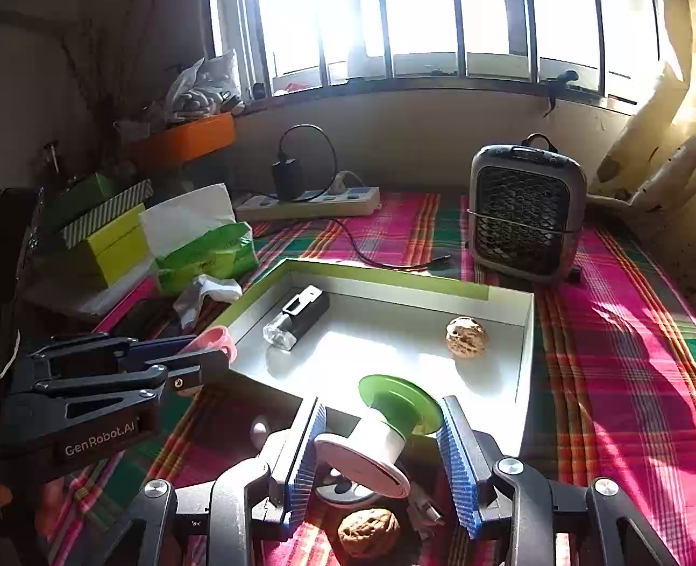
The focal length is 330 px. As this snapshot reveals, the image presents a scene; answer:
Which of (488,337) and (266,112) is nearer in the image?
(488,337)

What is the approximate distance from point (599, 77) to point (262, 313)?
0.702 meters

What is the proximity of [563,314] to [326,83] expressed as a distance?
2.041ft

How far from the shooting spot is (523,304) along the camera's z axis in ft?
0.795

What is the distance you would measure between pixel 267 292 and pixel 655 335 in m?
0.389

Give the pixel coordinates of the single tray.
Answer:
[526, 336]

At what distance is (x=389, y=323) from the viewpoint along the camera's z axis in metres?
0.282

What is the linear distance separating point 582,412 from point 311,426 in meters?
0.194

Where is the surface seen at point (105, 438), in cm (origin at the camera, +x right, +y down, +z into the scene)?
(-9.2, 5.3, 8.8)

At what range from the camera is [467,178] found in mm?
593

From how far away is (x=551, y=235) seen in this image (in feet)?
0.866

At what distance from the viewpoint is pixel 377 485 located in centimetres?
9.2

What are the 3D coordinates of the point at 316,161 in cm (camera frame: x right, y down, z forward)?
(-7.1, -26.3, 68.2)

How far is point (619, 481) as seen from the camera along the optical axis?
0.122 m

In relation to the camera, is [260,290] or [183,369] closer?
[183,369]

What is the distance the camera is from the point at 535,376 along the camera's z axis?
21.0 cm

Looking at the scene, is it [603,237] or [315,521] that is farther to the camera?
[603,237]

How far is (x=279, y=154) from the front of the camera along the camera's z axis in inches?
21.69

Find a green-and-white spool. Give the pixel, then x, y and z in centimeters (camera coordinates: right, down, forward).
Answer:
(379, 432), at (0.9, 4.6, 9.5)
